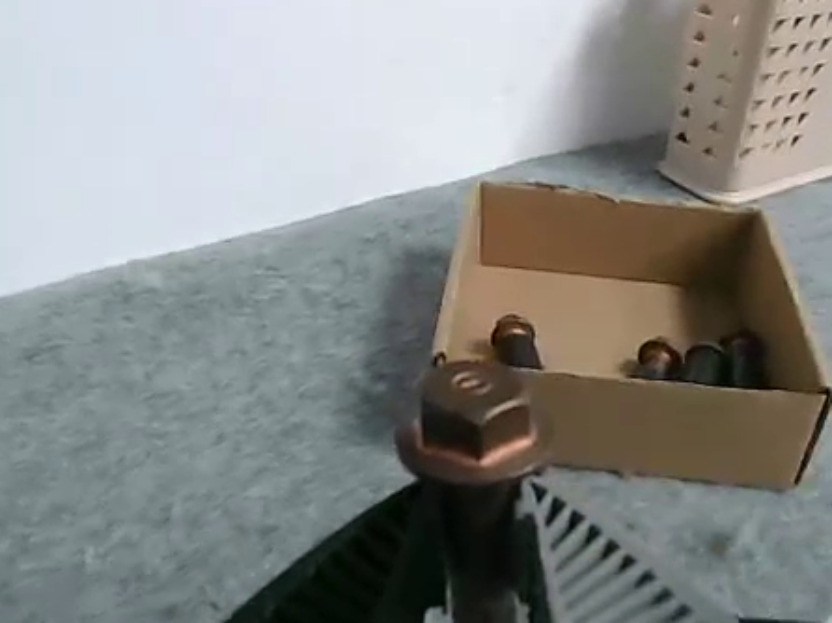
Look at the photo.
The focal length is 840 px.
Is the box near 622,428 more than 33cm wide, edge to edge? (yes/no) no
closer to camera: the copper bolt near 472,459 or the beige perforated holder near 780,49? Reply in plain English. Going with the copper bolt.
Judging from the image, how far is the beige perforated holder near 780,49 from the box near 622,428? Reply in plain English. Straight line: 27.0cm.
